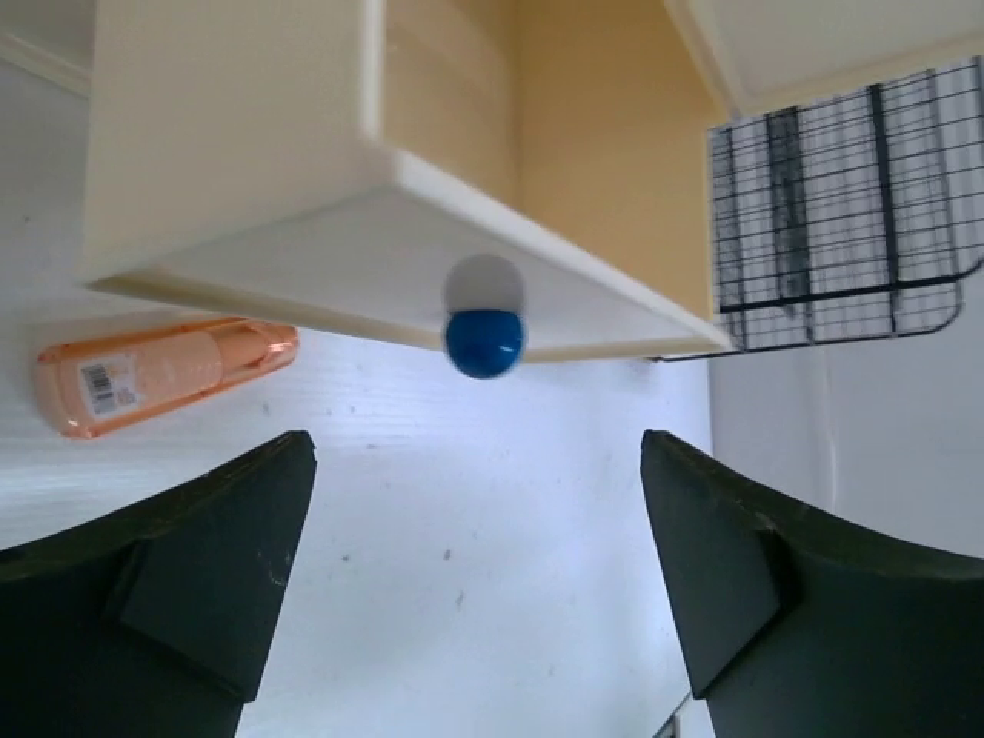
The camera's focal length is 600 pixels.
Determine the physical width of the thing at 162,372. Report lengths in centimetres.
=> 2.5 centimeters
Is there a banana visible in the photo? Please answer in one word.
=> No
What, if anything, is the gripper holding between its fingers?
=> Nothing
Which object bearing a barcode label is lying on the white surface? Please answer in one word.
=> Bottle
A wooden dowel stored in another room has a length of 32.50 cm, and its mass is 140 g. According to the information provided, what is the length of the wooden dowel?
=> The length of the wooden dowel is 32.50 cm.
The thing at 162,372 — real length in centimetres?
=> 8.2 centimeters
